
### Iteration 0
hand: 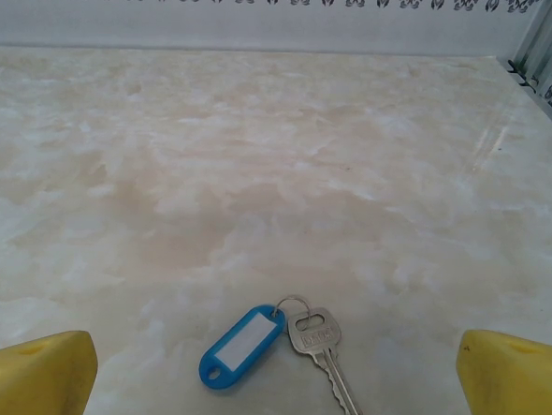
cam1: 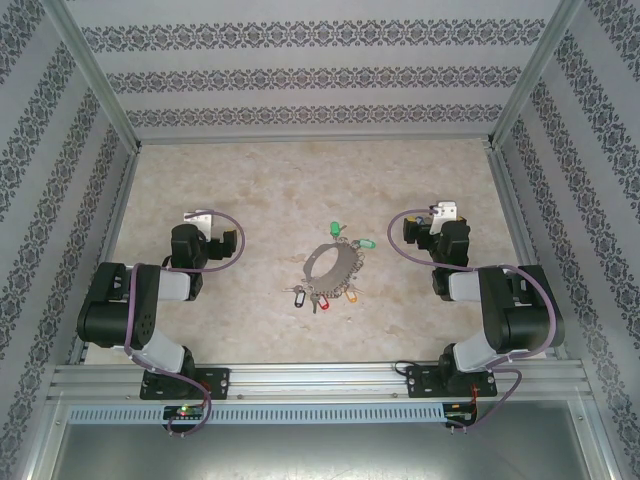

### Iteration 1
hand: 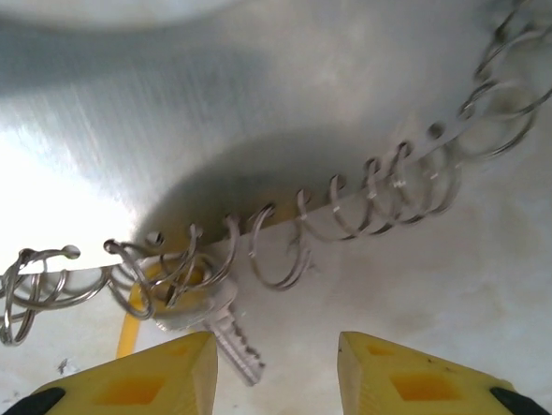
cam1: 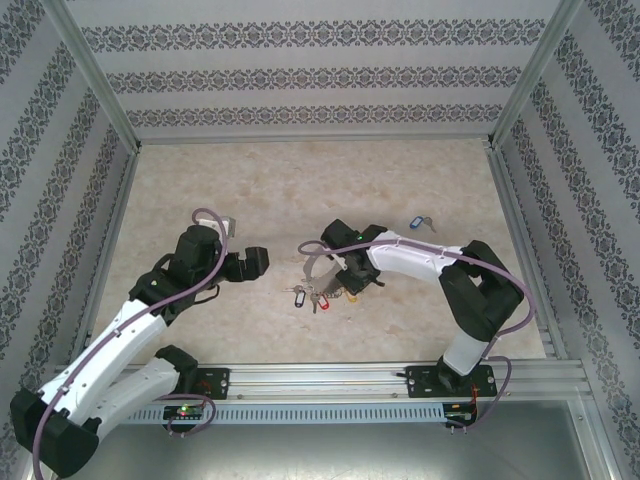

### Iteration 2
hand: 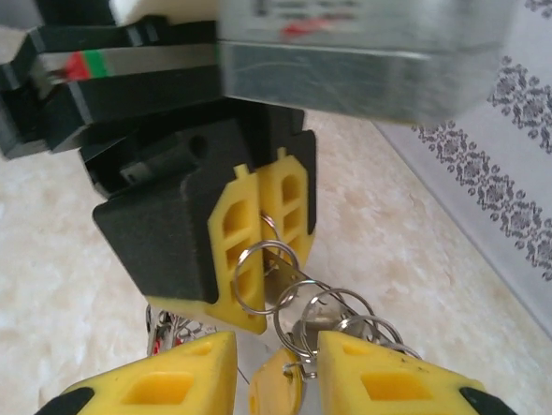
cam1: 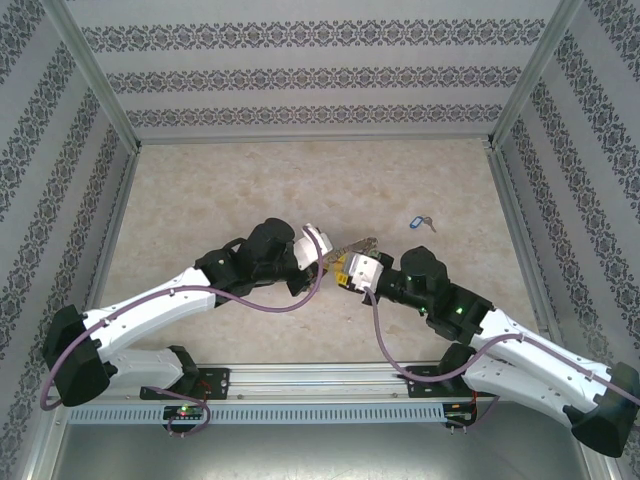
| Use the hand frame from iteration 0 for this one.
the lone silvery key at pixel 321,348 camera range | 0.176 meters. |
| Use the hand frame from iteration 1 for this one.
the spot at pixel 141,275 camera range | 0.097 meters. |
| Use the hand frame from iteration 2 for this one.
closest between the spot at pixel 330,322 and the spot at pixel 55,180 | The spot at pixel 330,322. |
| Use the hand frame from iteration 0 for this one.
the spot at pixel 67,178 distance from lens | 0.252 meters. |
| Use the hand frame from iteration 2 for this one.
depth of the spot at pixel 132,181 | 0.111 meters. |
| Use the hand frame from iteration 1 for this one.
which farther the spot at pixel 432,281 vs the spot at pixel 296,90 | The spot at pixel 432,281. |
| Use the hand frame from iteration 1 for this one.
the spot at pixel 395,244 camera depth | 0.112 meters. |
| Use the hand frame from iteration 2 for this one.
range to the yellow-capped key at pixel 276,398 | 0.121 meters. |
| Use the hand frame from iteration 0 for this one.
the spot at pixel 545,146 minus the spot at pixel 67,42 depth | -0.115 meters. |
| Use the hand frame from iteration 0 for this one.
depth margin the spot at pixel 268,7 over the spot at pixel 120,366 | 0.232 meters. |
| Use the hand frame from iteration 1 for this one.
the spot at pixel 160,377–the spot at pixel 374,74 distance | 0.085 meters. |
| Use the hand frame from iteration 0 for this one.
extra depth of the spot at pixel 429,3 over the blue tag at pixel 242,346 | 0.228 meters. |
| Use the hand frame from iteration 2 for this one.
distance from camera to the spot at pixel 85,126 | 0.071 meters. |
